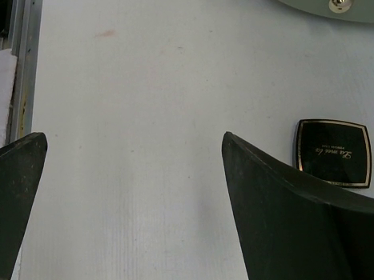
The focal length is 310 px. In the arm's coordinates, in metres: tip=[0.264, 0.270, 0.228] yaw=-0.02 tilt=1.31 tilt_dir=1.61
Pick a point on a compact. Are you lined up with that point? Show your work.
Compact: at (332, 153)
Spot straight below the gripper: (176, 199)
Gap right in the image ~ 0.156 m
Gap up in the image ~ 0.037 m
Image right, in the arm's axes = (cos(yaw), sin(yaw)) = (cos(-0.02), sin(-0.02)) = (1.000, -0.020)
Image up, in the arm's axes = (-sin(yaw), cos(yaw)) = (0.020, 1.000)
Move = gap right * image right + gap up * image up = 0.156 * (1.000, -0.020) + 0.037 * (0.020, 1.000) = (0.157, 0.034) m
New position = tip + move = (0.264, 0.270) + (0.157, 0.034) = (0.421, 0.304) m
Length of the move = sqrt(0.157**2 + 0.034**2) = 0.161 m
Lined up (within 0.02 m)? 0.161 >= 0.02, so no
